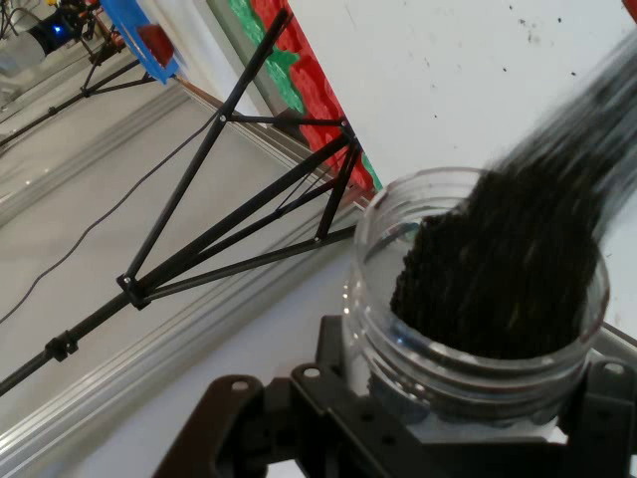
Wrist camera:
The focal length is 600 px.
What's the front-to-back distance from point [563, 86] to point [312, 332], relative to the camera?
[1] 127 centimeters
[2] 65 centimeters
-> [2]
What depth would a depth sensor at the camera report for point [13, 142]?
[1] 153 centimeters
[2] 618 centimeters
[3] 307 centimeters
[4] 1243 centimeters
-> [3]
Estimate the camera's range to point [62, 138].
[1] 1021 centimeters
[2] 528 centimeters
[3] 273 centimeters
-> [3]
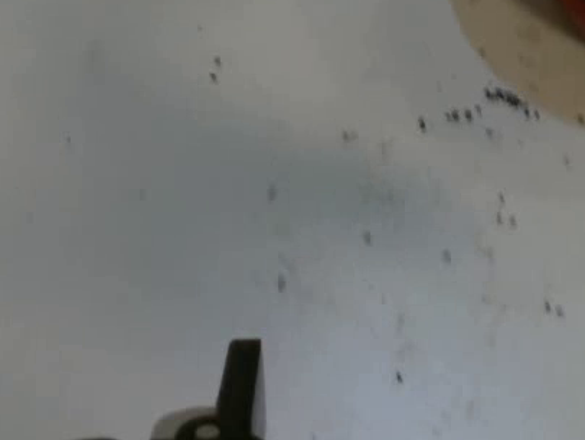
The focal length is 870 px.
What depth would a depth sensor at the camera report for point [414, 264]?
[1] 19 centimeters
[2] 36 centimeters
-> [2]
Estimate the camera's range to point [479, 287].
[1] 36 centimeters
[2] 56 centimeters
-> [1]
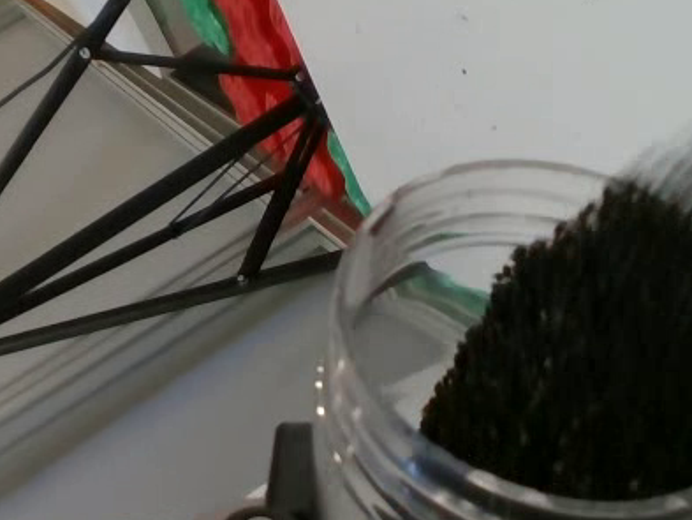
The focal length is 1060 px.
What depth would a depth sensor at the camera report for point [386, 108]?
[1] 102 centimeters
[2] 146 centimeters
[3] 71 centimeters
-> [3]
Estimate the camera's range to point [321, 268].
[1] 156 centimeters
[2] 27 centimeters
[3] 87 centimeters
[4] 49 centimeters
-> [3]
